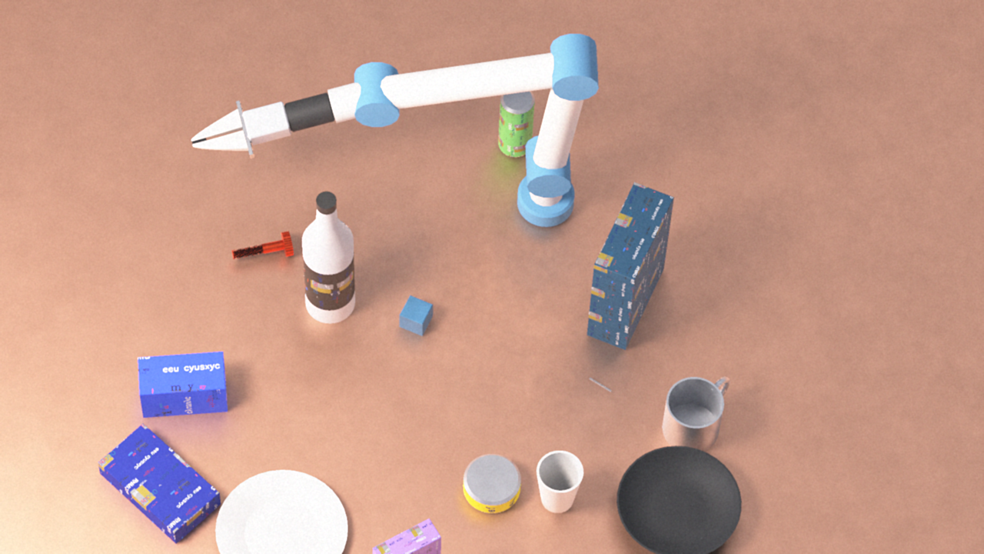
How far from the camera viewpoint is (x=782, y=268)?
193.56 inches

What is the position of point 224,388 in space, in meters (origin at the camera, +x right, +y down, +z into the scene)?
(-0.398, 0.165, 4.704)

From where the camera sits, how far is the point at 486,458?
4.70m

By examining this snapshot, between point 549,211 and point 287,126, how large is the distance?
1.455 ft

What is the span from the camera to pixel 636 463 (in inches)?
185.24

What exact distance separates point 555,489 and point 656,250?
391mm

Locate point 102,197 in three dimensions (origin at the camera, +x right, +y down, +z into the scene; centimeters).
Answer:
(-60.9, -12.4, 495.1)

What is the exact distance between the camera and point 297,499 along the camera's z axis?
15.395 feet

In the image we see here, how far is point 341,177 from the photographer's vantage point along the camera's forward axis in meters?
4.98

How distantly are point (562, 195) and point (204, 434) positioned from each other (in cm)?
67.6

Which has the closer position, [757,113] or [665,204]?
[665,204]

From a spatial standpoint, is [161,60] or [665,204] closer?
[665,204]

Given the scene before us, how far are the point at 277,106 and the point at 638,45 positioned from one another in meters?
0.67

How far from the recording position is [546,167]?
15.832 feet

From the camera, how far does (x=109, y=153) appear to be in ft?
16.38

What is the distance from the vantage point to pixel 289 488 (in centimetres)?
469.6
